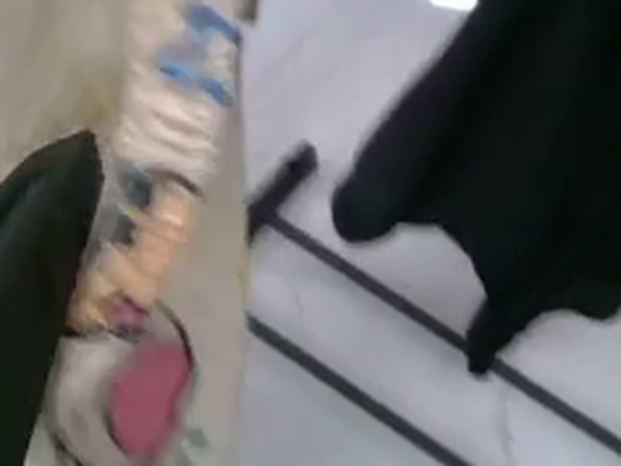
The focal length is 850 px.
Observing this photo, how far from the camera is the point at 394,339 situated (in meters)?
1.141

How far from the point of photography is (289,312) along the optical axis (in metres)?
1.145

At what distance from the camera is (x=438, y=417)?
109.8 centimetres

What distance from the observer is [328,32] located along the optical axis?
4.498 feet

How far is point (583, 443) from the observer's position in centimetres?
109.2

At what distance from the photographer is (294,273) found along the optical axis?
117.0cm

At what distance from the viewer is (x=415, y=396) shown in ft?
3.637

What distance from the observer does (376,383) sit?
3.645ft

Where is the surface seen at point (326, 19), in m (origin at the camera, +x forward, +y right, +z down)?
(1.385, 0.027, -0.356)

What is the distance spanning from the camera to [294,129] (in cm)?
128.6
